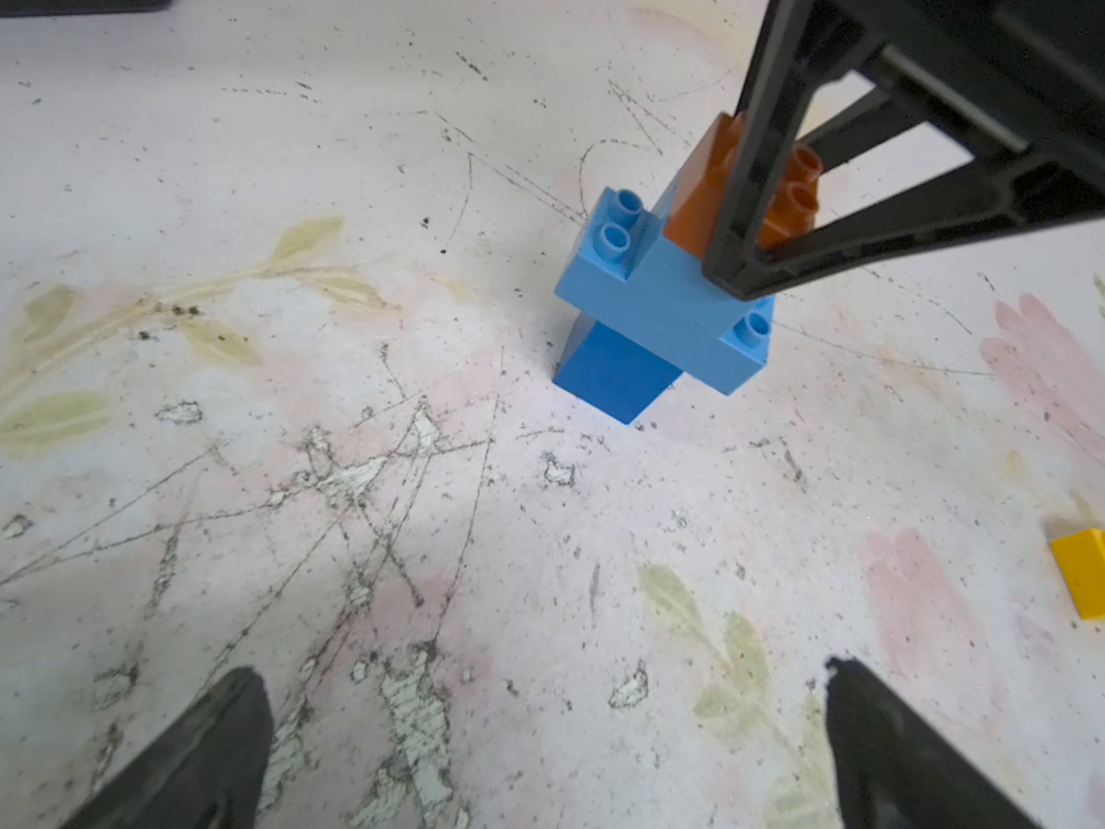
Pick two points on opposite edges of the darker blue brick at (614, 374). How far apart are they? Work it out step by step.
True span ≈ 3.4 cm
Opposite edges: (567, 347), (655, 398)
Span in pixels = √((655 - 567)² + (398 - 347)²) = 102 px
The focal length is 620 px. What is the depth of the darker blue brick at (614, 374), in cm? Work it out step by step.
Distance = focal length × true span / span in pixels = 620 × 3.4 / 102 = 20.7 cm
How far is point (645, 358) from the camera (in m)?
0.197
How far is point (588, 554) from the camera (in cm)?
19.3
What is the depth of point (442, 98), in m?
0.271
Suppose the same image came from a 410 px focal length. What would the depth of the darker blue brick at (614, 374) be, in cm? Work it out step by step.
Distance = focal length × true span / span in pixels = 410 × 3.4 / 102 = 13.7 cm
